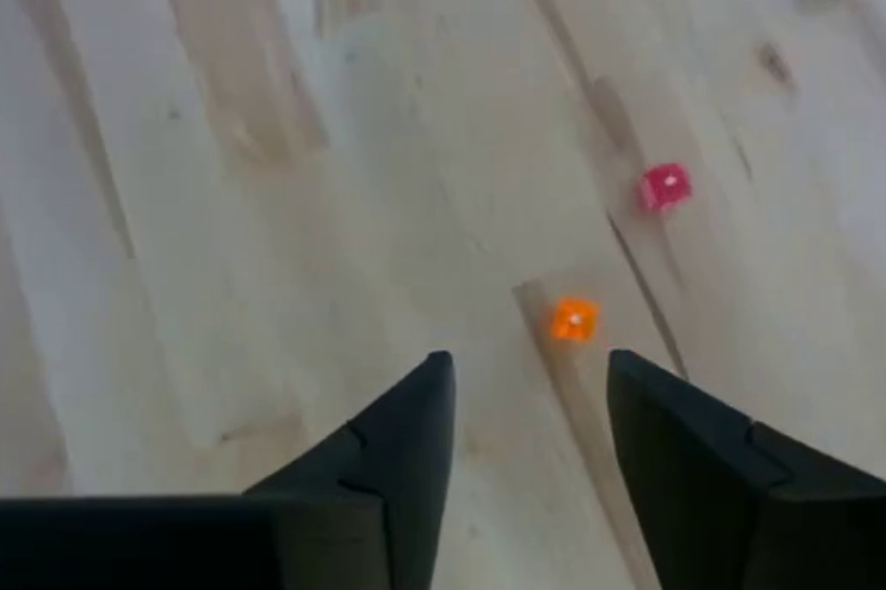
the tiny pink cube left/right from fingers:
right 51 mm
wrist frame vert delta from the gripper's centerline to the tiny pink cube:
up 20 mm
